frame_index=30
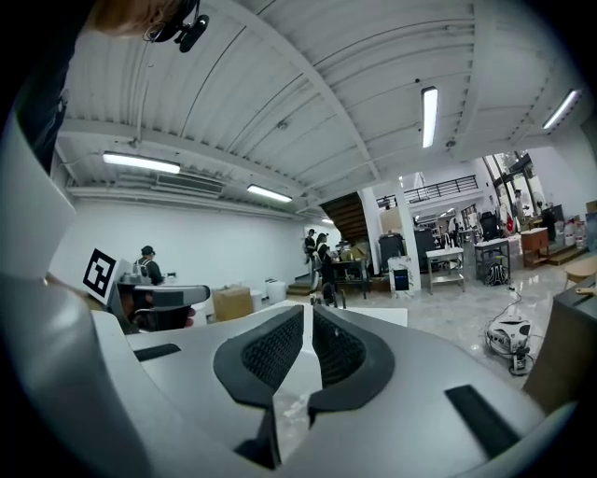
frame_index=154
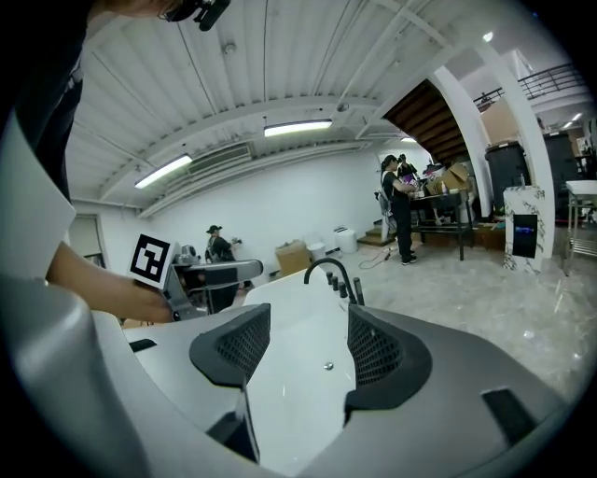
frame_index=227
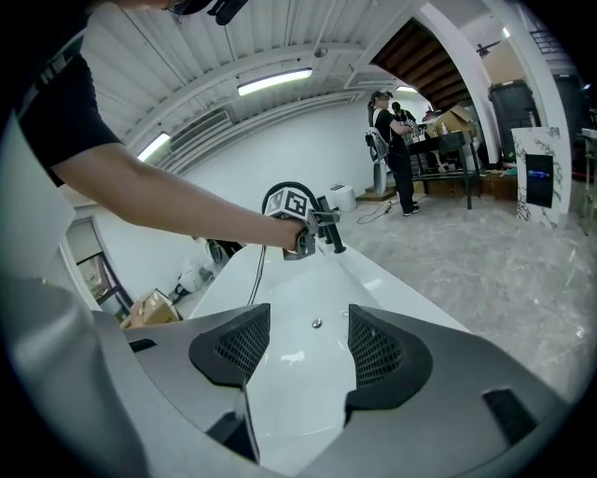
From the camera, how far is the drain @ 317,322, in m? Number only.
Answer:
0.75
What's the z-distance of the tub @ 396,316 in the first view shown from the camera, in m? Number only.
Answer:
0.95
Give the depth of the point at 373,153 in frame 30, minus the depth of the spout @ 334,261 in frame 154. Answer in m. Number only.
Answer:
1.74
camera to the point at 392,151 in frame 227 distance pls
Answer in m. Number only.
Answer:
1.36
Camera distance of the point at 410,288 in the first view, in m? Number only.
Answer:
2.30
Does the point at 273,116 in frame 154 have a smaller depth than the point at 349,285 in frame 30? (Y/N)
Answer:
Y.
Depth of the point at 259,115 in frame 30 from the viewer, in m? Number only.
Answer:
1.38
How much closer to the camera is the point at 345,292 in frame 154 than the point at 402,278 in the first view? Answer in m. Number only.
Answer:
1.66
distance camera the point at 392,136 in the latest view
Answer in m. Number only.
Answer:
1.25
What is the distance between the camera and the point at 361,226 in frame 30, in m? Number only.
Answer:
4.92
